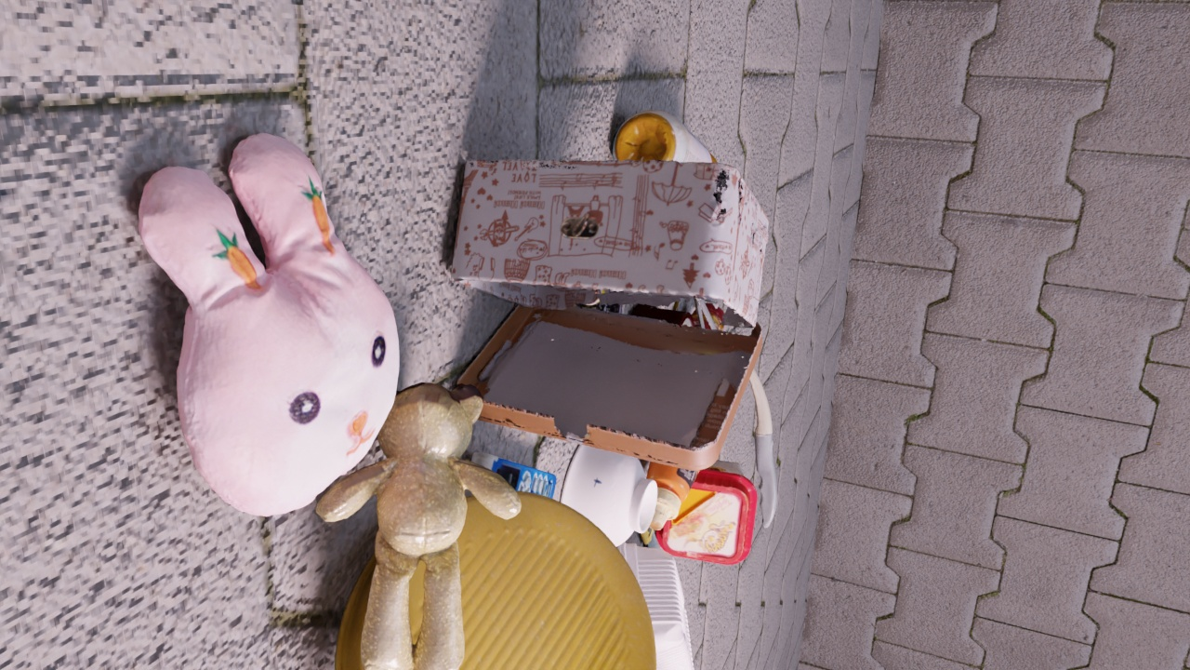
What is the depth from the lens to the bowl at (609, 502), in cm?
79.6
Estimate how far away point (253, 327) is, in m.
0.34
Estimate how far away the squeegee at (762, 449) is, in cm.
105.5
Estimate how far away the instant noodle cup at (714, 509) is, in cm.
107.3
